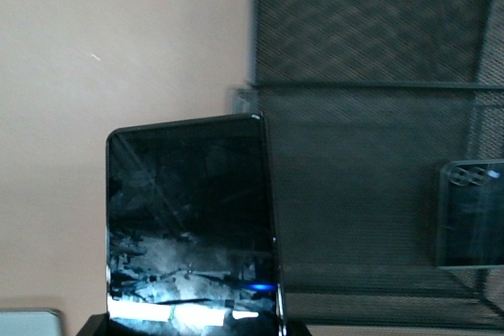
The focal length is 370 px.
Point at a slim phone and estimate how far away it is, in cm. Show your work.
Location: (482, 215)
Endpoints: (479, 160), (479, 265)
Size in pixels = 265 - 160 = 105 px
Actual size ≈ 8.0 cm
Distance from the camera = focal length * actual size / size in pixels = 370 * 8.0 / 105 = 28.2 cm
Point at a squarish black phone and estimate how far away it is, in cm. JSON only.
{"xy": [193, 273], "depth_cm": 15.4}
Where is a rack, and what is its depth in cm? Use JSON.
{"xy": [374, 28], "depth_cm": 37.4}
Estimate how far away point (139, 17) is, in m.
0.380
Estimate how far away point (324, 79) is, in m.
0.386
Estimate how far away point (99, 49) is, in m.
0.388
